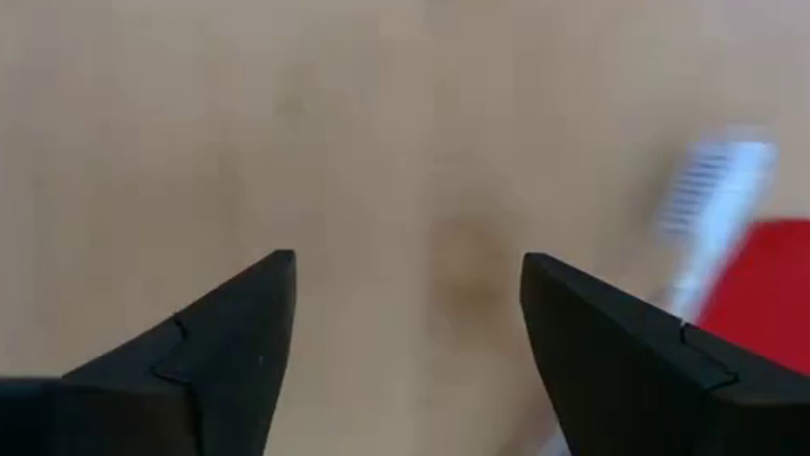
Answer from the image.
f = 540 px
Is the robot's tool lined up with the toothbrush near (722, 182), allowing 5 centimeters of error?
no

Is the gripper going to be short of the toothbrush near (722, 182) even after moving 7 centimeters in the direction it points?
no

